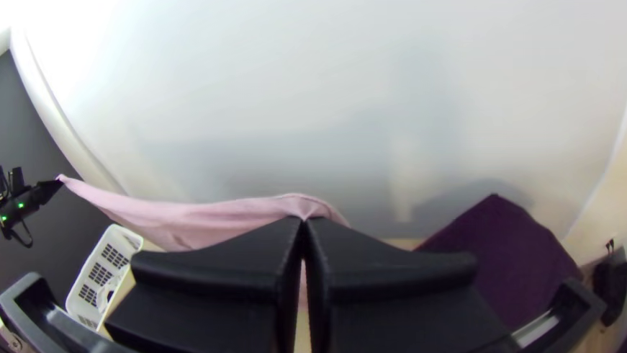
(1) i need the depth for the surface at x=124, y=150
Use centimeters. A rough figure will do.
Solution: Somewhere near 69 centimeters.
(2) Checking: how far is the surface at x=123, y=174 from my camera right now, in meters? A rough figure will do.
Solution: That's 0.84 meters.
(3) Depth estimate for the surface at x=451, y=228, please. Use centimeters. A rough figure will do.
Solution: Close to 34 centimeters.
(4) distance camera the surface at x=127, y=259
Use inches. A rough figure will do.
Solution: Its depth is about 38 inches.
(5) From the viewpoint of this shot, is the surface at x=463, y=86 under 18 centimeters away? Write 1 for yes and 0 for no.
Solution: 0
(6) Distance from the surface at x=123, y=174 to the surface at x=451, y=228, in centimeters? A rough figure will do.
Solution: About 115 centimeters apart.
